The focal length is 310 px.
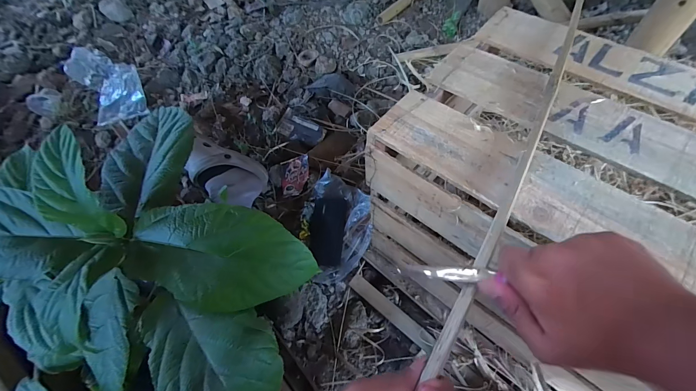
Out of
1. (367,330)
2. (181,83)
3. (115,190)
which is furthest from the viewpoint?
(181,83)

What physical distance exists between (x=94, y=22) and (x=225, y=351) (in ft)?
4.213

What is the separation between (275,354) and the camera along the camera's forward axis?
376 millimetres

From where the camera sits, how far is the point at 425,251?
488 millimetres

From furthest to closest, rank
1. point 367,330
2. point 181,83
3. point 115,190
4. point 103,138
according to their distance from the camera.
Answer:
point 181,83 → point 103,138 → point 367,330 → point 115,190

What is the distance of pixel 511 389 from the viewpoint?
1.727 ft

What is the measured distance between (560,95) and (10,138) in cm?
124.2

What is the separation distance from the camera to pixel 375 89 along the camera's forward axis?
3.160 feet

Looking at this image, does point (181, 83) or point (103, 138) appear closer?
point (103, 138)

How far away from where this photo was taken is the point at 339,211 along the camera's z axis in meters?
0.739

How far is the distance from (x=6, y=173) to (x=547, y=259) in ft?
1.965

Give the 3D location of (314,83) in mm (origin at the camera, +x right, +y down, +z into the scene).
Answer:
(-103, -346, 950)

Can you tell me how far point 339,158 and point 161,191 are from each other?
1.637 feet

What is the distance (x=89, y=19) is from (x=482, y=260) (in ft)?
4.760

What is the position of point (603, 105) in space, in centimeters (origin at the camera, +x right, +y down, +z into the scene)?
(30.6, -10.8, 36.8)

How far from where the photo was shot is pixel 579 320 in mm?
200

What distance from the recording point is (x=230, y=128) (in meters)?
0.885

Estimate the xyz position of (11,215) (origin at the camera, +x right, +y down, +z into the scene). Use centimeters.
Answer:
(-36.3, 2.1, 33.2)

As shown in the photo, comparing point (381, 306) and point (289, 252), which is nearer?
point (289, 252)

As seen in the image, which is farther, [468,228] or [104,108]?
[104,108]

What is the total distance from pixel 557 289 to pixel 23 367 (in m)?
0.744

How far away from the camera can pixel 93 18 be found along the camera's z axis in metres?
1.072

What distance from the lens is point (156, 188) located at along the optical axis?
39.0 centimetres
